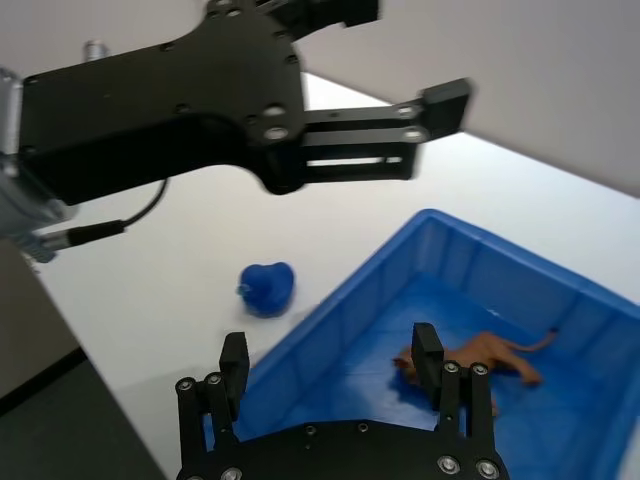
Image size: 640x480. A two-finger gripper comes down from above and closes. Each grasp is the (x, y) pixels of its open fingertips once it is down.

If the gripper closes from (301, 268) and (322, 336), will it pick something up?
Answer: No

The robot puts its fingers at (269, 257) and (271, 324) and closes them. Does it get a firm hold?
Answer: Yes

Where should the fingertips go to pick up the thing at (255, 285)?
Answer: [[232, 319], [303, 265]]

